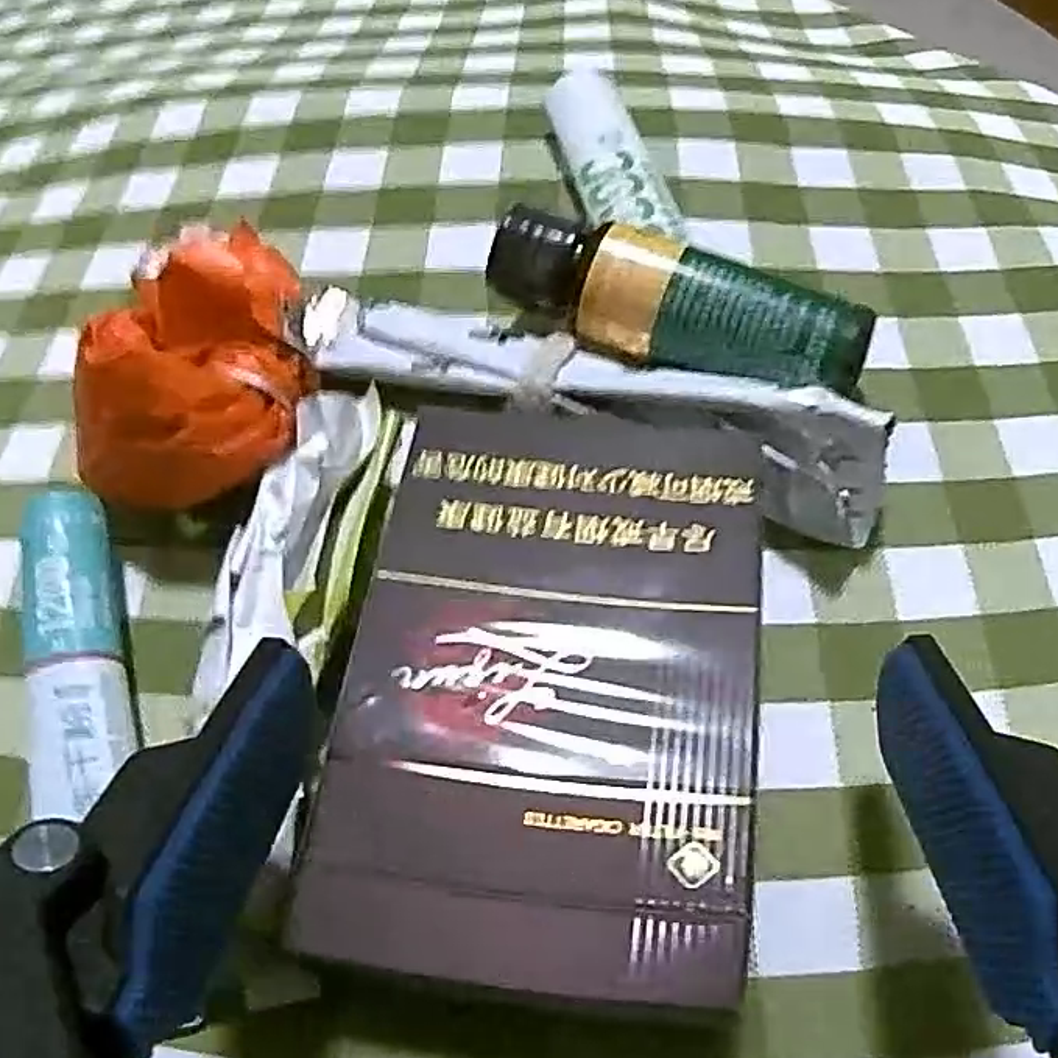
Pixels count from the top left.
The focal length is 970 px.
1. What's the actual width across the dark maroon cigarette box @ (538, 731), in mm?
48 mm
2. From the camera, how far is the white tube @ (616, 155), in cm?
19.6 cm
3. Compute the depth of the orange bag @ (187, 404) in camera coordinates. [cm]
13.1 cm
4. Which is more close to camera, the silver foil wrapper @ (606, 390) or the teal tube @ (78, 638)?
The teal tube
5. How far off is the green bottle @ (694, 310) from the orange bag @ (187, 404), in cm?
8.0 cm
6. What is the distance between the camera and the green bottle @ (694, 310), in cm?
15.5 cm
